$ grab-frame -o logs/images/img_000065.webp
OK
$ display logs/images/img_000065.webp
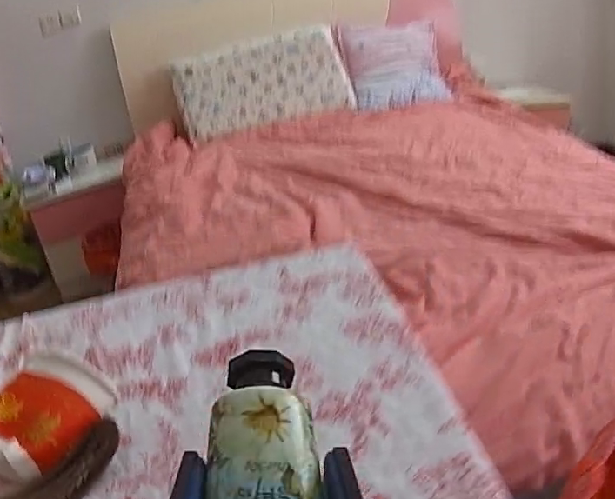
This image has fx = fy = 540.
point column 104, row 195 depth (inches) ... 75
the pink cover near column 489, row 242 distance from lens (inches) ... 42
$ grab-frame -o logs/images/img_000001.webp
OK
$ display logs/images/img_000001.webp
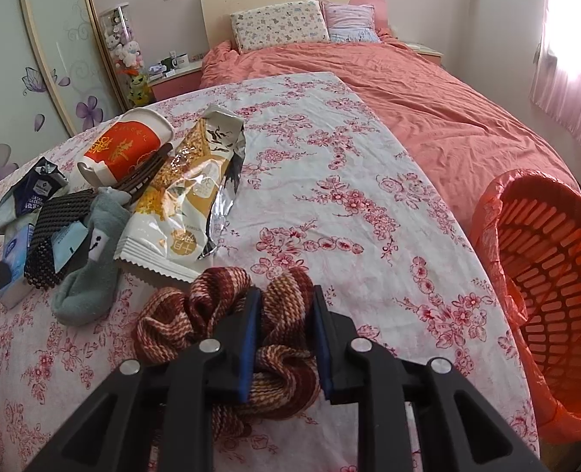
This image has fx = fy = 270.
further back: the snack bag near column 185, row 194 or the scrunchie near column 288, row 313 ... snack bag
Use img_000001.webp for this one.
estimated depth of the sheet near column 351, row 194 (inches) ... 7
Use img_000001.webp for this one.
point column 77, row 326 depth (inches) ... 5
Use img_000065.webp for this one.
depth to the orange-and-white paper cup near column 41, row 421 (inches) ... 11
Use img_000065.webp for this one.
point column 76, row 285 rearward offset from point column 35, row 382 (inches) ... 67
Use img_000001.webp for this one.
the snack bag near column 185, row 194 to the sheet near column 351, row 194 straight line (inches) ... 4
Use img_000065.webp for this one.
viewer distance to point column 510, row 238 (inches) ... 42
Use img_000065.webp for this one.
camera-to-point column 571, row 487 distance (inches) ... 10
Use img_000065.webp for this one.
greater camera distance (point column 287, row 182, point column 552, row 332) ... point column 287, row 182
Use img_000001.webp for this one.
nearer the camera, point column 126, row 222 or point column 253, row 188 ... point column 126, row 222
